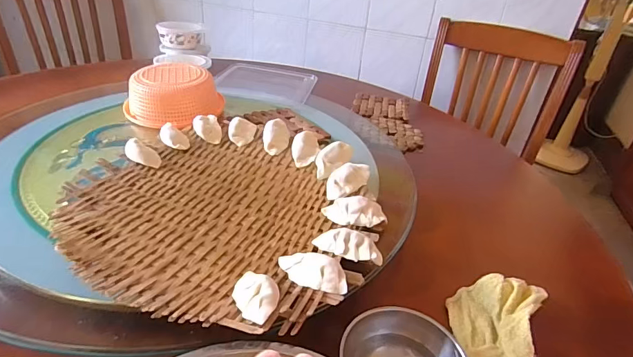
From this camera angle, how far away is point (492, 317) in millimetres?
452

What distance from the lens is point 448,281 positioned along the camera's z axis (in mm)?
503

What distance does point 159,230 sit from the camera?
1.426 feet

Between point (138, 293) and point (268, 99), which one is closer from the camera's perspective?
point (138, 293)

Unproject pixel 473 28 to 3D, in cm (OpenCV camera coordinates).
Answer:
(47.6, -45.7, 119.9)

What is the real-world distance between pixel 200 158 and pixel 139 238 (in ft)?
0.617

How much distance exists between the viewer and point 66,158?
567 millimetres

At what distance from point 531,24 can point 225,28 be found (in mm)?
1039

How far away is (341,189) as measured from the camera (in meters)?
0.527

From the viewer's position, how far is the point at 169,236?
0.427 m

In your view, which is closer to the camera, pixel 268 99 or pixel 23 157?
pixel 23 157

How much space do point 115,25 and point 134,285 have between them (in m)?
1.416

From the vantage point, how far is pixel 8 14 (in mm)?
1241

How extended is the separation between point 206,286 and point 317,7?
120.0cm

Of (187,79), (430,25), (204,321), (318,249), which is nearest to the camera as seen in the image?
(204,321)

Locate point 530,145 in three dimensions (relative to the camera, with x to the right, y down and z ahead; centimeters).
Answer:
(69.9, -10.8, 129.3)

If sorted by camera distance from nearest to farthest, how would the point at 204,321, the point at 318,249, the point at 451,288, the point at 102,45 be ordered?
the point at 204,321 < the point at 318,249 < the point at 451,288 < the point at 102,45

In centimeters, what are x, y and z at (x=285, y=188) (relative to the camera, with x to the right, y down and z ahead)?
(-4.2, 1.4, 54.3)

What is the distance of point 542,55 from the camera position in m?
1.165

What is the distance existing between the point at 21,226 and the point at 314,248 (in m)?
0.337

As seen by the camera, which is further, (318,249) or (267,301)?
(318,249)

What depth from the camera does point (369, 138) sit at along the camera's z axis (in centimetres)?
80.0

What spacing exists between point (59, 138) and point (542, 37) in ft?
4.056
